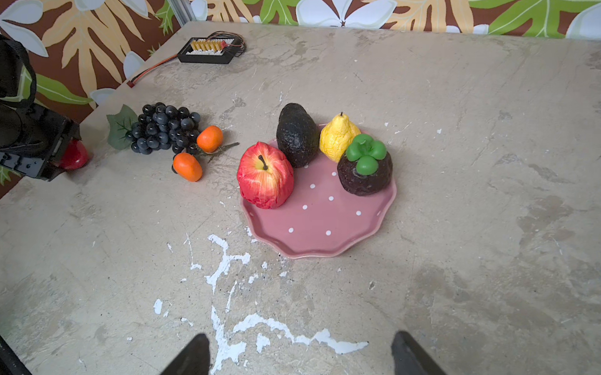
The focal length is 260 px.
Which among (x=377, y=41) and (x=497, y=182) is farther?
(x=377, y=41)

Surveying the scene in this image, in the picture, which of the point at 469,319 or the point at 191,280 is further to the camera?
the point at 191,280

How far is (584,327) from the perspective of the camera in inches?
8.68

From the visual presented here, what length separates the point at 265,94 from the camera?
49.1 centimetres

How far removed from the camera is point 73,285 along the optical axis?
0.35 metres

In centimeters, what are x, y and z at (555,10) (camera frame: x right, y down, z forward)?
(40.2, -26.0, 42.4)

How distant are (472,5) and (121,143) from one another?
659mm

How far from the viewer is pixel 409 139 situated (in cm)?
36.8

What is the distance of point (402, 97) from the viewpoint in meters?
0.41

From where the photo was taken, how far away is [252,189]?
0.29 m

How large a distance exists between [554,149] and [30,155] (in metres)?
0.71

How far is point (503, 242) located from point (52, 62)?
2.750ft

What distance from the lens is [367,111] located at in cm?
41.3

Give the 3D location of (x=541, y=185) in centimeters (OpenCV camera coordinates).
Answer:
(27.1, -0.1, 29.5)

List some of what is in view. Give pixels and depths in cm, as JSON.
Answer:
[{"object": "bowl", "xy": [314, 250], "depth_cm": 29.6}, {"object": "desk", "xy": [490, 250], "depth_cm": 26.9}]

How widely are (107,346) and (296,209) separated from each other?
0.885ft

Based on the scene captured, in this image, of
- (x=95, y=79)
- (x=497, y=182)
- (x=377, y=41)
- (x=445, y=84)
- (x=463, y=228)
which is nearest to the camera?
(x=463, y=228)

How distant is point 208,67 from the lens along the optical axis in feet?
1.92
